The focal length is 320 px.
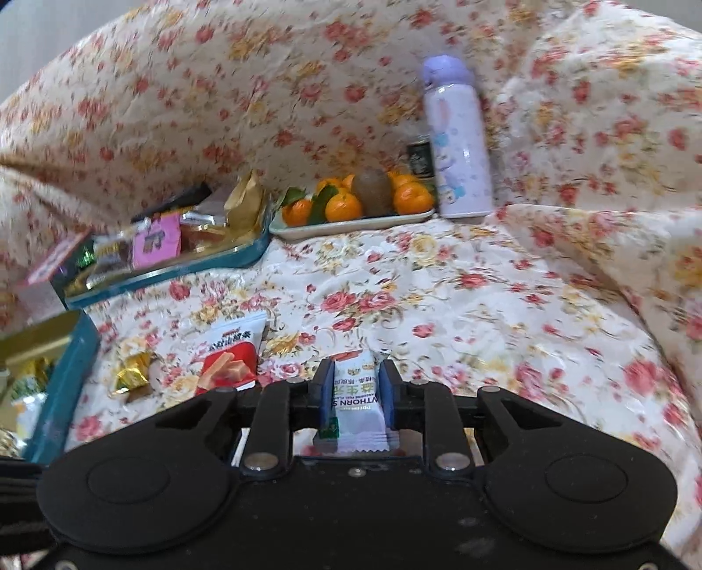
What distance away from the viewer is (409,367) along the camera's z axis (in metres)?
0.189

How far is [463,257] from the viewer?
27.7 centimetres

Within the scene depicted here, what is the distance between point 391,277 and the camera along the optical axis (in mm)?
269

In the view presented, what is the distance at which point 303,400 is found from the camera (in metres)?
0.094

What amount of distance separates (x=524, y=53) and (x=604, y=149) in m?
0.194

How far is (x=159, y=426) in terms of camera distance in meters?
0.063

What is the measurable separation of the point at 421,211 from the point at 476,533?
33.8 centimetres

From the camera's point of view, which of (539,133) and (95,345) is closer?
(95,345)

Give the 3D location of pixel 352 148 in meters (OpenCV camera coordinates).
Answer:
(-0.009, -0.192, 0.427)

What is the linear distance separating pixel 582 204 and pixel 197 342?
0.353 m

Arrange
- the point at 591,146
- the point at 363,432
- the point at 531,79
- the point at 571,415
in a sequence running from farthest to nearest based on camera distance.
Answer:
the point at 531,79 → the point at 591,146 → the point at 571,415 → the point at 363,432

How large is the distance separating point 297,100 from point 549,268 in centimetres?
35.4

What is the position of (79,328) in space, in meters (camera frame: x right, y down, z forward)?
(-0.256, 0.038, 0.216)

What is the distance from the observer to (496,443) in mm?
66

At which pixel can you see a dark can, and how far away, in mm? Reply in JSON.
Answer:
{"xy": [419, 154], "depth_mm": 382}

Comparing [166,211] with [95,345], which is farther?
[166,211]

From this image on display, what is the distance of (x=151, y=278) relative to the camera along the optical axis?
30.5 centimetres

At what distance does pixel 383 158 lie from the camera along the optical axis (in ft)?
1.437
